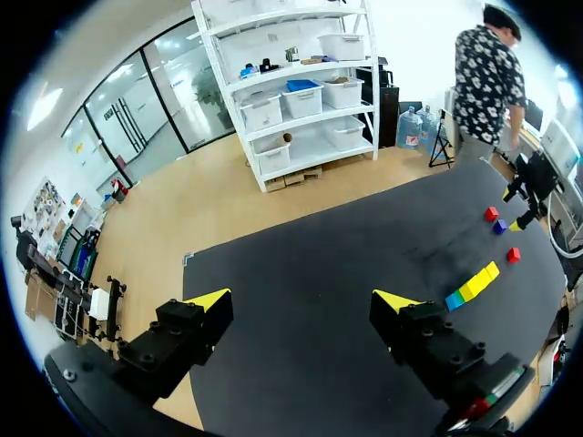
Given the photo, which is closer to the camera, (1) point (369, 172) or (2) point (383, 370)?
(2) point (383, 370)

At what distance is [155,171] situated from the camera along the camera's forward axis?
254.1 centimetres

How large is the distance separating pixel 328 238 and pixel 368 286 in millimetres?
139

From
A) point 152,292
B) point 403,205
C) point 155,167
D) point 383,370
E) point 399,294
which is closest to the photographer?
point 383,370

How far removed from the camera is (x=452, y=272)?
1.018 feet

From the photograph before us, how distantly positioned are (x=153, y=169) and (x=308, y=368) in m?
3.633

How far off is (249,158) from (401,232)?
1298mm

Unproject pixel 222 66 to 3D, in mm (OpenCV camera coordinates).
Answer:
(-632, -1280, 1077)

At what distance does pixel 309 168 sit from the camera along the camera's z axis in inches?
65.98

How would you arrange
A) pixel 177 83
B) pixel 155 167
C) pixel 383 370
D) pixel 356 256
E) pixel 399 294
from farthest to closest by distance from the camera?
1. pixel 155 167
2. pixel 177 83
3. pixel 356 256
4. pixel 399 294
5. pixel 383 370

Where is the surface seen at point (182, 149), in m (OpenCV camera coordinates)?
(-1.907, -1.183, 2.528)

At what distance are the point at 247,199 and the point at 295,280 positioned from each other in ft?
4.505

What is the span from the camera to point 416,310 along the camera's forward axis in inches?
2.69

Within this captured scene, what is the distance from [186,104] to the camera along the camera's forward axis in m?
2.030

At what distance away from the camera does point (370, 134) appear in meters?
1.602

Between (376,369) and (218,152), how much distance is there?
2.730 m

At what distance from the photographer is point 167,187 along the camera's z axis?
2097 millimetres

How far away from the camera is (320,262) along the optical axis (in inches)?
15.49

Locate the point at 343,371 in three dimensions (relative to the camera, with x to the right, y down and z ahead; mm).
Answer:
(75, 257, 249)

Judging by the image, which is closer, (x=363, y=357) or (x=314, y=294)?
(x=363, y=357)

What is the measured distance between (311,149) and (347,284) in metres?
1.518

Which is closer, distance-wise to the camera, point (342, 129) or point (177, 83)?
point (342, 129)

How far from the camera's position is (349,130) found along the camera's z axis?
1.443 metres
